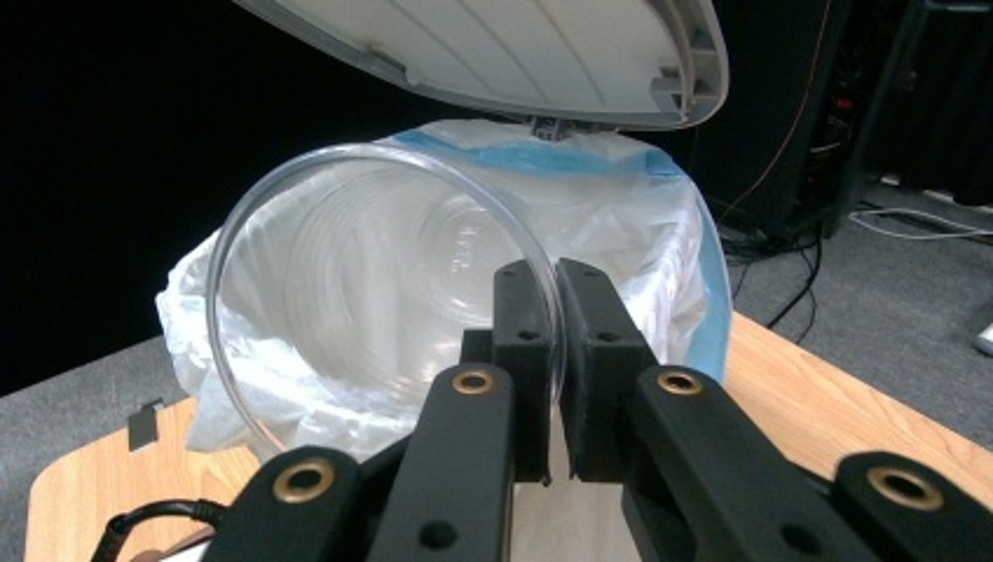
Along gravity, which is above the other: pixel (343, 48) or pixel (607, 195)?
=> pixel (343, 48)
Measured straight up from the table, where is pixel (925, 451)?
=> 0.0 centimetres
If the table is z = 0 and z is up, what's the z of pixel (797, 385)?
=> 0.0 centimetres
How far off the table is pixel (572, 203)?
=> 22.2 centimetres
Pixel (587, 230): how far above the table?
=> 21.7 centimetres
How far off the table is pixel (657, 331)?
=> 23.0 centimetres
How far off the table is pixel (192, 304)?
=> 23.9 centimetres
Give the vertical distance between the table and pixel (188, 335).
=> 23.8 centimetres
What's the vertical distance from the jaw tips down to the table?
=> 26.9 centimetres
